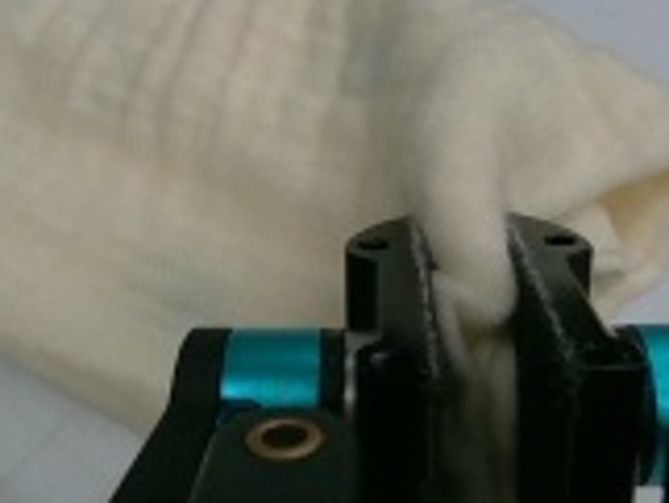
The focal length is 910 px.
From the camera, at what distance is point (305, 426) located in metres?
0.069

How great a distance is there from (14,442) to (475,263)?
0.142m

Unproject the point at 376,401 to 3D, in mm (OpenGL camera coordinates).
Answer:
(4, -13, -77)

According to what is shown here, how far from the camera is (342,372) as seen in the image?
0.259ft

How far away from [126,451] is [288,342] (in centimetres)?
13.1

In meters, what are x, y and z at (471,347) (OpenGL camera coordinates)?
(0.015, -0.010, -0.095)

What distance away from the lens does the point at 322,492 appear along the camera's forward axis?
0.201 ft

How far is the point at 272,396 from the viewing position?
79 mm

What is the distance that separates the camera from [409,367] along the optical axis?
0.077m

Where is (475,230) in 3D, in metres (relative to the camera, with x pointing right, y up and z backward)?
(0.016, 0.002, -0.100)

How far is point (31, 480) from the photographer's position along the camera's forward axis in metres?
0.197

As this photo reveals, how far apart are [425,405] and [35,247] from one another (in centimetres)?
7.1

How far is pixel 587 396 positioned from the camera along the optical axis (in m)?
0.076

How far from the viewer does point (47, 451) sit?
20.1 cm

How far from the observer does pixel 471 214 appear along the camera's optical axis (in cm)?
10.1
